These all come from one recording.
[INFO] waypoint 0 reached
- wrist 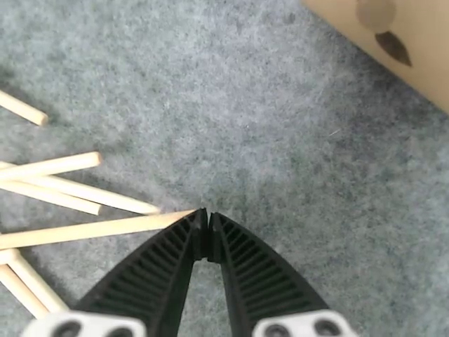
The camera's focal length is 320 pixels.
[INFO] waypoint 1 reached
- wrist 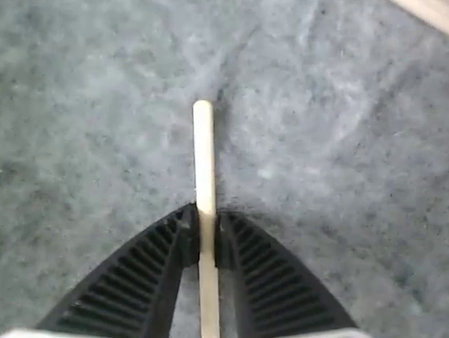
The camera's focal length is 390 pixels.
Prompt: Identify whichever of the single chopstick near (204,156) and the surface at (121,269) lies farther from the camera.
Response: single chopstick near (204,156)

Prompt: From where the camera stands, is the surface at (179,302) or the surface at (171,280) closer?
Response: surface at (171,280)

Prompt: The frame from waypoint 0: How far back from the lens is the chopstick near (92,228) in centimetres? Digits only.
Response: 13.2

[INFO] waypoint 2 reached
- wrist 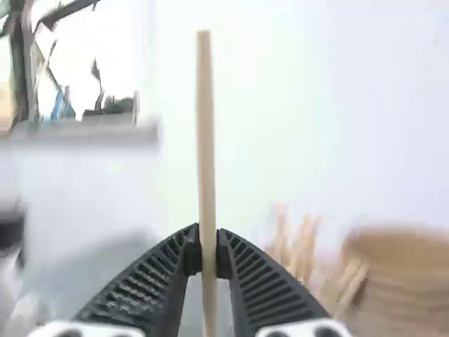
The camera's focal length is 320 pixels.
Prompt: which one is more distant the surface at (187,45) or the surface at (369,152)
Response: surface at (187,45)

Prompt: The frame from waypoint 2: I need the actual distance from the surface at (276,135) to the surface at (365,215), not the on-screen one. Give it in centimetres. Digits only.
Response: 18.2

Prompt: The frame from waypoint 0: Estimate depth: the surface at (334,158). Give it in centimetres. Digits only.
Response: 13.6

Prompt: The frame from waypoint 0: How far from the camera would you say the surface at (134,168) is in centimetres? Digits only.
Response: 13.8

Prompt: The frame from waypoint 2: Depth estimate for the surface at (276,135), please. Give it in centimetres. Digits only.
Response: 51.6

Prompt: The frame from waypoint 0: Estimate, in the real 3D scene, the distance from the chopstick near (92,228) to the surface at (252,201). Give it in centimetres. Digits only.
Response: 6.8

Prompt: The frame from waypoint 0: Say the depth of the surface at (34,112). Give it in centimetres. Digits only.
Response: 13.6

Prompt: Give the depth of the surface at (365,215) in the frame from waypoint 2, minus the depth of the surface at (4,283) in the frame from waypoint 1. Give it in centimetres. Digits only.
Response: 32.5

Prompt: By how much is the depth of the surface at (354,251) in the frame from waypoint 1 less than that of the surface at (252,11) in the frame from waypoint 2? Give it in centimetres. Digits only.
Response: 38.7

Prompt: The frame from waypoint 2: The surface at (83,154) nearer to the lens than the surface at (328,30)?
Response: No

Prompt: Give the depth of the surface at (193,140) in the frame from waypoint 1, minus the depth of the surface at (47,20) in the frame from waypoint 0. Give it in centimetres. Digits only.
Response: -2.4

